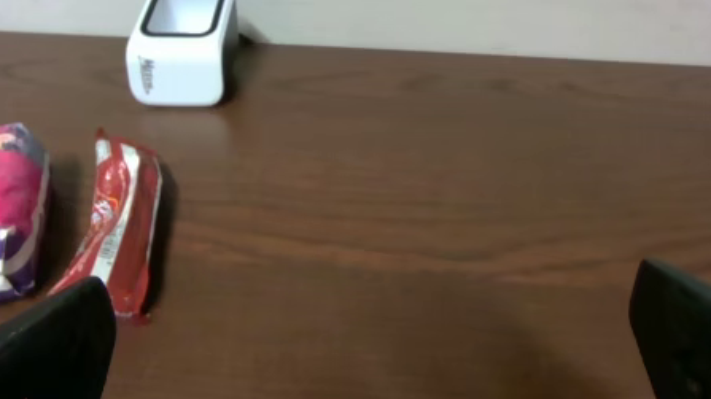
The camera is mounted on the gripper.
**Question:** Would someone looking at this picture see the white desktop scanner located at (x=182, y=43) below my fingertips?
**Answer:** no

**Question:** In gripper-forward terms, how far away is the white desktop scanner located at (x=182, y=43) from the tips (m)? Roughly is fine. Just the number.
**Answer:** 0.38

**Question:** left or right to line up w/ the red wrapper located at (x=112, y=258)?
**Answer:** left

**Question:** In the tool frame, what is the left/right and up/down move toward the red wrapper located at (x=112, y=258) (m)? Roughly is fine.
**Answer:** left: 0.14 / down: 0.11

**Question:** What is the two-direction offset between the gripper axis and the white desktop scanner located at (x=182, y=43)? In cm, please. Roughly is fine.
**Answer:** left: 16 / down: 5

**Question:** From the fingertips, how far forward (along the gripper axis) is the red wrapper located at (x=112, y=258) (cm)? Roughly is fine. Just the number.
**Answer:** 15

